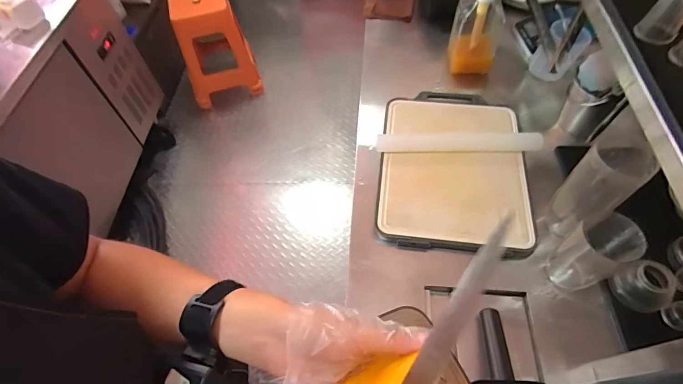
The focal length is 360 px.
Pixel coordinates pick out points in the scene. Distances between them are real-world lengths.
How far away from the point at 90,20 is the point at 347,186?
46.45 inches

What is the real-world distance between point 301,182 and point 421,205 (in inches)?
42.29

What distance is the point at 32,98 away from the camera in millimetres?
1266

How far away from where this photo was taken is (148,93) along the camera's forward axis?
1.741 m

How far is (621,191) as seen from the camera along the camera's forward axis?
56.1 centimetres

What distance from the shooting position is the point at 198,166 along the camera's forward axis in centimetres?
182.1

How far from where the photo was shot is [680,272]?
0.617m

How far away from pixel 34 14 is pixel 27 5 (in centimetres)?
2.5

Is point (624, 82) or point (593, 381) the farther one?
point (624, 82)

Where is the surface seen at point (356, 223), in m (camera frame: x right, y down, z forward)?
(0.029, 0.063, 0.718)

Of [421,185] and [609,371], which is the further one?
[421,185]

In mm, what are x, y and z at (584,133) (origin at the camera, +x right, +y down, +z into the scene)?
(535, -129, 796)

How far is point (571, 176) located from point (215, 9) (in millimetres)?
1714

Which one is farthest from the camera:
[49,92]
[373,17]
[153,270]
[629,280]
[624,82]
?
[49,92]

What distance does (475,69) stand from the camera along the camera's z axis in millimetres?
942

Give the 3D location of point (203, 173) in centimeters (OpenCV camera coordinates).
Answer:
(-68.2, -9.4, 179.1)

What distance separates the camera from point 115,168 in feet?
4.986

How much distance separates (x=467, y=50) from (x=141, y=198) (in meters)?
1.511

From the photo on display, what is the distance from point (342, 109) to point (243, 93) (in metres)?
0.533

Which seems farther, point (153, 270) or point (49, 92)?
point (49, 92)

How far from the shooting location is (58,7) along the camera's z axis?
5.190 feet

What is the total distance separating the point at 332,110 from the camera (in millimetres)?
1972

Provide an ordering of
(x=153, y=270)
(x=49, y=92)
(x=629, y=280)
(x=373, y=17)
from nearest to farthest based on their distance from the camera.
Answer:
(x=153, y=270) < (x=629, y=280) < (x=373, y=17) < (x=49, y=92)
